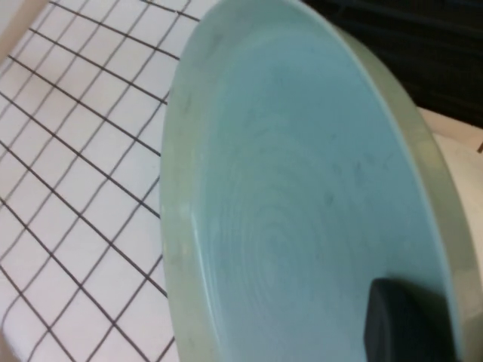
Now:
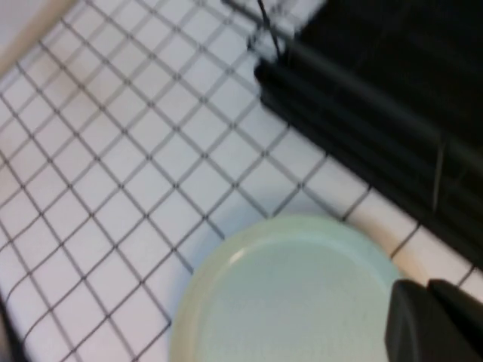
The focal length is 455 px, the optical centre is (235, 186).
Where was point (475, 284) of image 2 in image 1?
out of view
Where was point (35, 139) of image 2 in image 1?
[12, 151]
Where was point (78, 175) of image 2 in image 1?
[61, 176]
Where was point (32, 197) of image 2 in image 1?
[14, 211]
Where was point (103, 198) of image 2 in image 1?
[87, 192]
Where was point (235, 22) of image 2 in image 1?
out of view
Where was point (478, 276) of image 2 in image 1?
out of view
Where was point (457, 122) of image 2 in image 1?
out of view
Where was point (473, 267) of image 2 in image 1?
out of view
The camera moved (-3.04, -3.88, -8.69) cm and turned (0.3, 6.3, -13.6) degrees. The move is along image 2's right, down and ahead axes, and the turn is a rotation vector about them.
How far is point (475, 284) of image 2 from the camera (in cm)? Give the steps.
Match in image 1: out of view, so can't triangulate
Estimated depth ~ 32.4 cm
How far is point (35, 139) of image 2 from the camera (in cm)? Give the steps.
Match in image 1: (12, 151)
Lens distortion: small
Without the rotation = (12, 151) rotated by (-0.3, -6.3, 13.6) degrees = (-38, 91)
Parallax in x = -38 - 35 = -73 px
Pixels from centre = -38 - 235 = -273 px
Depth = (focal length * move right - pixels from centre * move ahead) / parallax = (455 * (-3.04) - (-273) * (-8.69)) / (-73) = (-1383.2 - 2372.37) / (-73) = -3755.57 / (-73) = 51.4 cm
